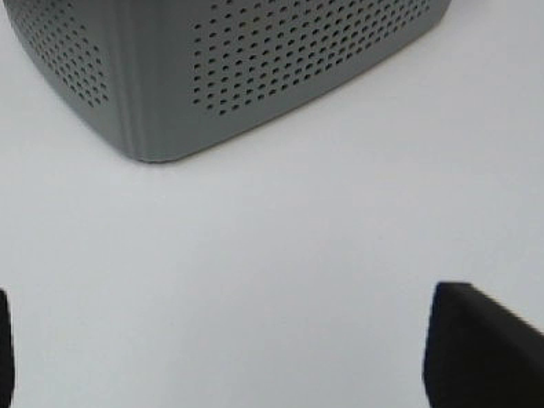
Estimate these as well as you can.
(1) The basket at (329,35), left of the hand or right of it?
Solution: The answer is right.
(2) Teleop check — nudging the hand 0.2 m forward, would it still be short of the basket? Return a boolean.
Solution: True
